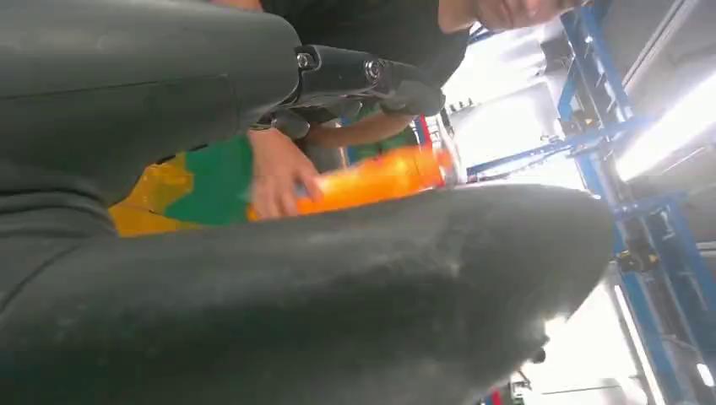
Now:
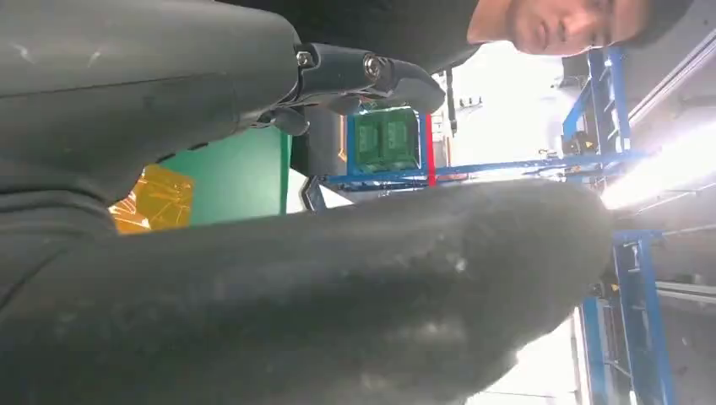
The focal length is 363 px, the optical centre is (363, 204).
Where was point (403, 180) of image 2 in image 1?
hidden
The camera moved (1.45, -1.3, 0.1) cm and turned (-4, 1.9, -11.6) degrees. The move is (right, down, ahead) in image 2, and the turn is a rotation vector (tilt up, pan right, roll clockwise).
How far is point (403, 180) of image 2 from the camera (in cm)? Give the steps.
Match in image 1: hidden, so can't triangulate
Depth: about 205.1 cm
